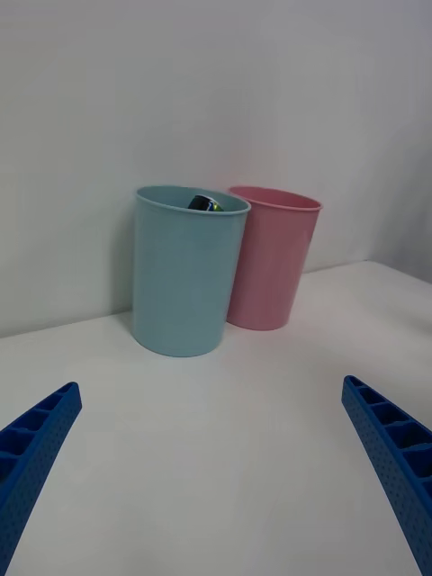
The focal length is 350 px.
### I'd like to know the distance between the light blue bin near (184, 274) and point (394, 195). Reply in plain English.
Close to 815 millimeters.

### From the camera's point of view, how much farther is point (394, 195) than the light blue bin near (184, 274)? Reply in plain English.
Close to 549 millimeters.

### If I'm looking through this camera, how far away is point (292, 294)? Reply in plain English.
Roughly 606 millimeters.

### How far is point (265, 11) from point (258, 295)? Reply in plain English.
~450 millimeters

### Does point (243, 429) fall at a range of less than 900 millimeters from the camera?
Yes.

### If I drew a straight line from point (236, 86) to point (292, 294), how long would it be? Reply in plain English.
Roughly 356 millimeters in a straight line.

